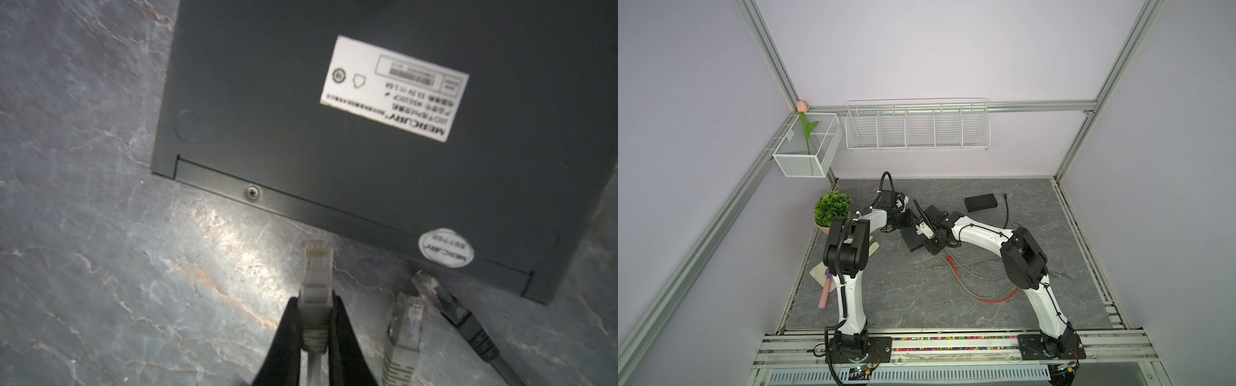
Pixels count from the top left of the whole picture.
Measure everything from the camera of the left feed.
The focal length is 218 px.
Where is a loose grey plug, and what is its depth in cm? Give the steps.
Location: (406, 320)
Endpoints: (388, 338), (419, 341)
Size in pixels = sqrt((419 - 388)**2 + (341 - 338)**2) = 31 px
Actual size ~ 1.4 cm
Distance = focal length * actual size / size in pixels = 218 * 1.4 / 31 = 9.8 cm
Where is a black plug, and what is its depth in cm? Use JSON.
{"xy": [444, 297], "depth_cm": 9.7}
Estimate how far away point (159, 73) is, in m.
0.106
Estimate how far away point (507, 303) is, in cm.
10.5
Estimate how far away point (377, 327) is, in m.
0.112
